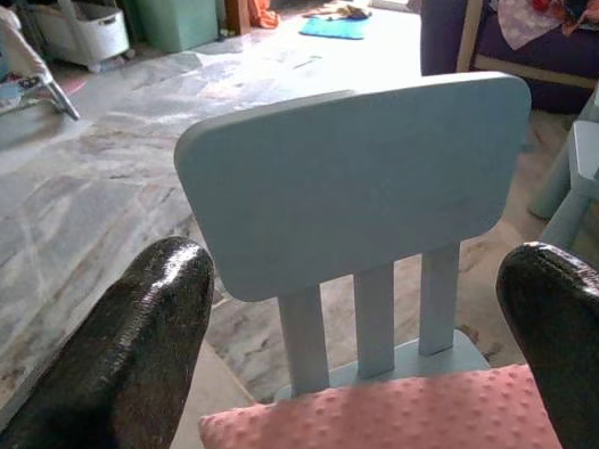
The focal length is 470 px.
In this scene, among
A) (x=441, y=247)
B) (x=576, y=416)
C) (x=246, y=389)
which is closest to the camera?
(x=576, y=416)

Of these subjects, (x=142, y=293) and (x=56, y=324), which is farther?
(x=56, y=324)

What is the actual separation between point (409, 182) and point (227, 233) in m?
0.19

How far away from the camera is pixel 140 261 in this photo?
8.8cm

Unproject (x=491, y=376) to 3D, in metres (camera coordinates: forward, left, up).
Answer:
(0.497, -0.214, -0.170)

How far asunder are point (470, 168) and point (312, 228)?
0.619 feet

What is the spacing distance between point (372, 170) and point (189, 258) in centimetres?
37.6

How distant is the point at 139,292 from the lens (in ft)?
0.25

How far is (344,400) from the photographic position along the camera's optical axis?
0.48 metres

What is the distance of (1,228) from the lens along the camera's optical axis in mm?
1275

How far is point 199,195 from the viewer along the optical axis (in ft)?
1.33

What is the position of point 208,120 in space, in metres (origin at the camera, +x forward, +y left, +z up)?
(0.393, 0.075, 0.087)

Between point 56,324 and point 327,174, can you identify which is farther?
point 56,324

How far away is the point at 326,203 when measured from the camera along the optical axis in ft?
1.46

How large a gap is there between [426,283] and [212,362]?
0.55 meters

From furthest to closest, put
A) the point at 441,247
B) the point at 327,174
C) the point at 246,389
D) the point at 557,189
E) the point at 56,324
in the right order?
the point at 557,189 → the point at 56,324 → the point at 246,389 → the point at 441,247 → the point at 327,174

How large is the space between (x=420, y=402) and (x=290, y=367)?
0.15 m

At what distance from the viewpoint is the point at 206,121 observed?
0.39m

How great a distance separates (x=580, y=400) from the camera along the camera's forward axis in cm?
7.3

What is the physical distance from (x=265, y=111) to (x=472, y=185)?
24.8 centimetres

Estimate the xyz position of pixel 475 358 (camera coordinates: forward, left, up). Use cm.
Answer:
(60.6, -23.9, -18.2)

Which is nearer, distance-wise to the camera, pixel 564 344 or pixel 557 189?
pixel 564 344

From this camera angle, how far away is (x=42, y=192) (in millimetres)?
1393
